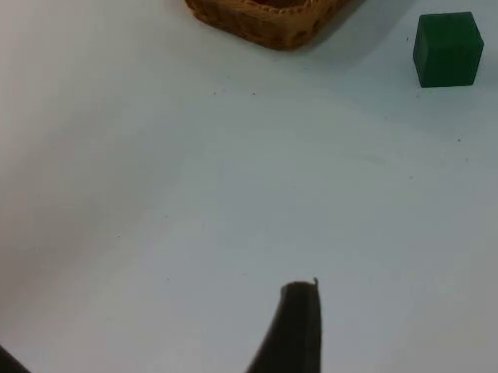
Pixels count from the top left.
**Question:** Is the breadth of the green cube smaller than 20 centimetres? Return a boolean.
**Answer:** True

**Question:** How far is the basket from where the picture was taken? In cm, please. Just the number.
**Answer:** 56.2

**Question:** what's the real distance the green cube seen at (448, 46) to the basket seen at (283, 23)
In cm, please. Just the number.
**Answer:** 15.1

